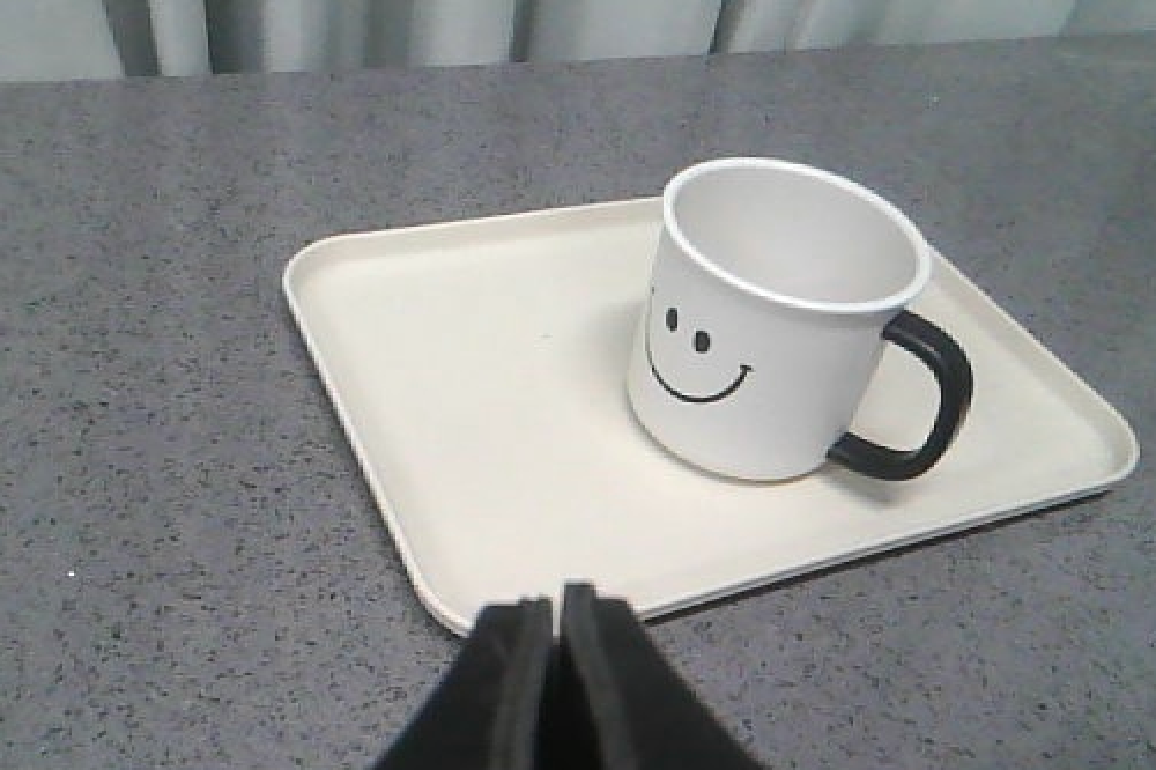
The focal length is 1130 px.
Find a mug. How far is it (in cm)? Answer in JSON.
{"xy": [787, 271], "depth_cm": 43.2}
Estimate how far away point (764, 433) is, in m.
0.388
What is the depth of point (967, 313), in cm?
52.3
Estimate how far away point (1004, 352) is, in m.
0.505
